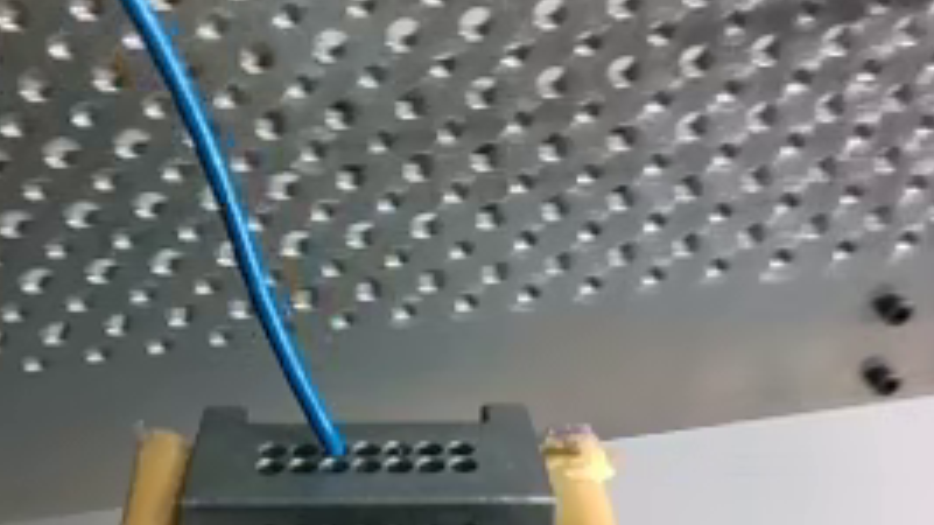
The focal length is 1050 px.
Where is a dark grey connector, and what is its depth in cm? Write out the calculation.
Pixel: (365, 519)
Edges: (180, 498), (550, 498)
Size in the image = 550 − 180 = 370 px
Physical size ≈ 4.0 cm
Distance from the camera = focal length × physical size / size in the image = 1050 × 4.0 / 370 = 11.4 cm
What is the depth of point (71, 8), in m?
0.270
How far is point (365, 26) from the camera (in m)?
0.278
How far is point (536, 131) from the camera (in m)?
0.299
